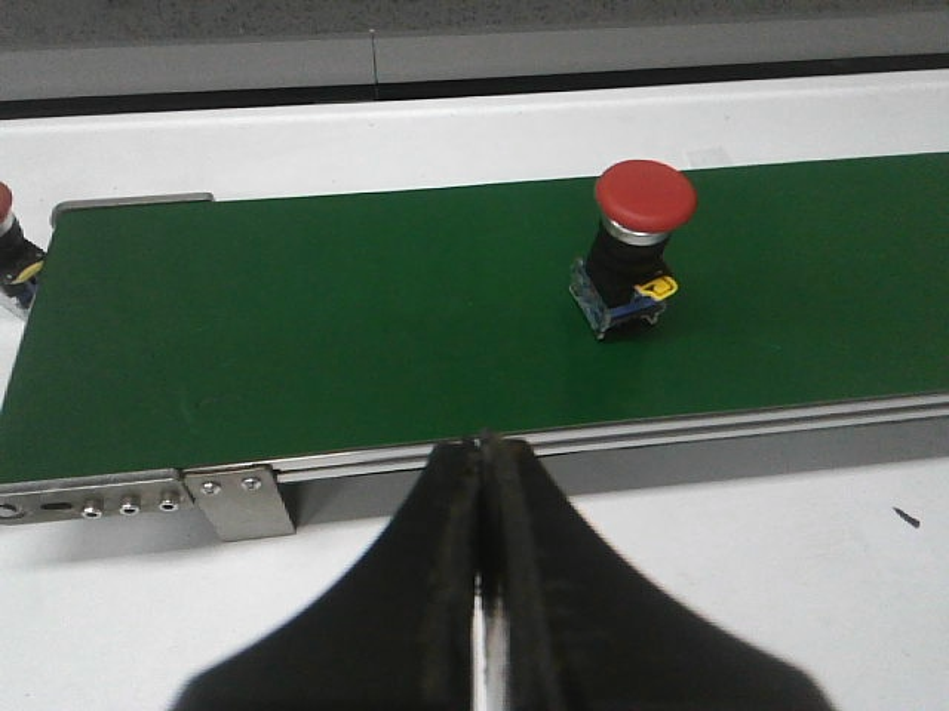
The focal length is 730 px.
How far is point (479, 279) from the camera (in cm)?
34.7
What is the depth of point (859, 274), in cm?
35.4
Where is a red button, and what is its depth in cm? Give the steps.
Location: (644, 196)
Edges: (596, 196), (696, 196)
Span in the image = 696 - 596 = 100 px
Actual span ~ 3.8 cm
Depth = focal length * actual span / span in the image = 730 * 3.8 / 100 = 27.7 cm
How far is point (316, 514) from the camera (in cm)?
34.7
